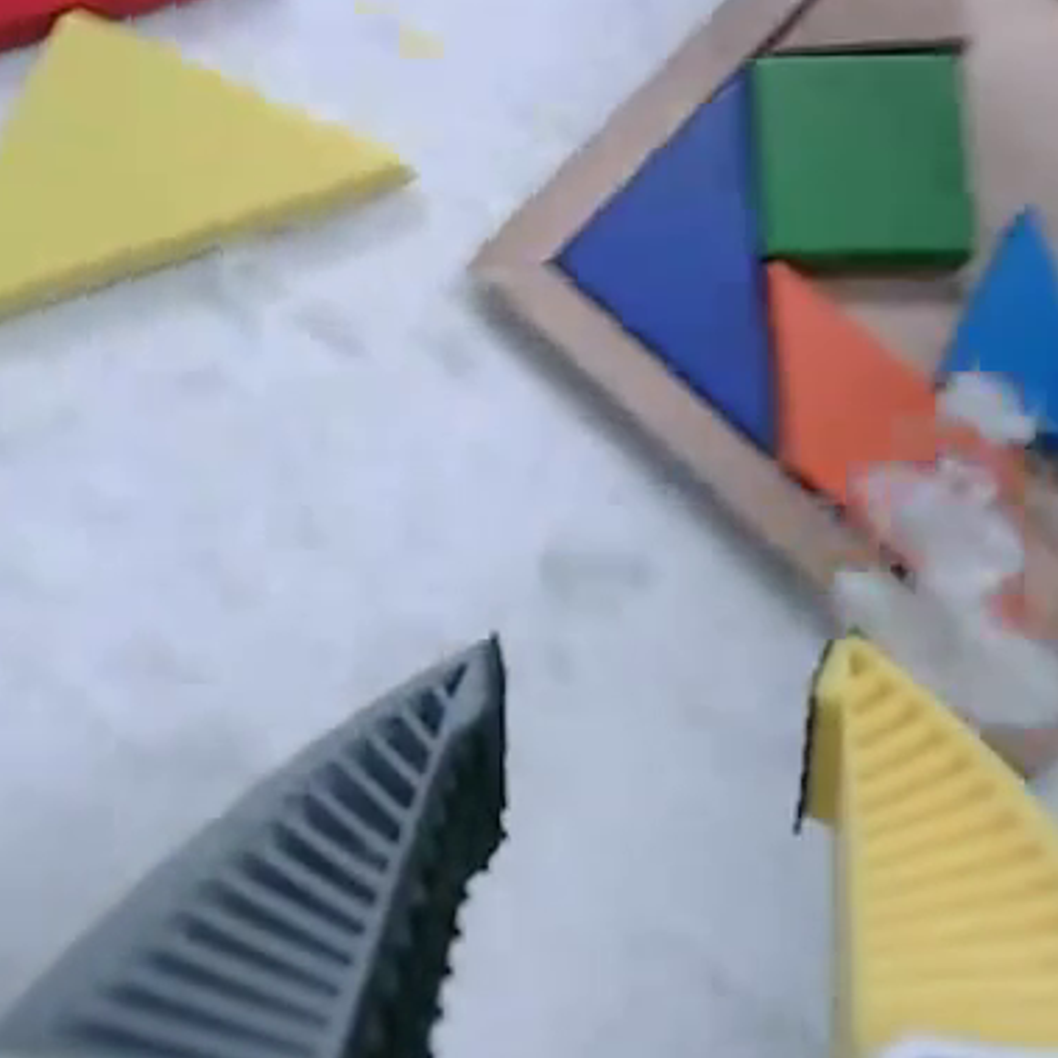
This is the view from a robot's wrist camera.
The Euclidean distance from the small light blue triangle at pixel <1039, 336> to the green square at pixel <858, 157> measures 4 centimeters.
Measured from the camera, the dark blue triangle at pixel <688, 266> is 19 centimeters away.
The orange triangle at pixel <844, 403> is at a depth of 19 centimeters.
